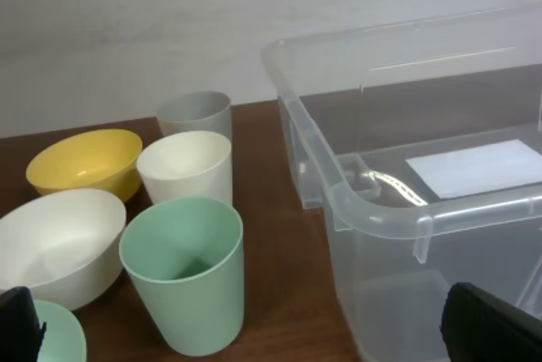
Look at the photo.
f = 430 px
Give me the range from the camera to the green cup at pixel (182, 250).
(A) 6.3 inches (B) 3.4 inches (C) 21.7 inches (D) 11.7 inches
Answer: (D)
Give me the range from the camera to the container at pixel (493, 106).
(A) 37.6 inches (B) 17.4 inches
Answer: (B)
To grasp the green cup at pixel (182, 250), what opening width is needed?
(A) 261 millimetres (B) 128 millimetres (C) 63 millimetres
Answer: (C)
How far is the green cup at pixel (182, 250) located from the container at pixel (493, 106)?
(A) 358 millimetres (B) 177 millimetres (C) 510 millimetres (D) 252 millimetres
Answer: (A)
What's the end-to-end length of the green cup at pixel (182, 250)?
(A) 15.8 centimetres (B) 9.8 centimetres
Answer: (B)
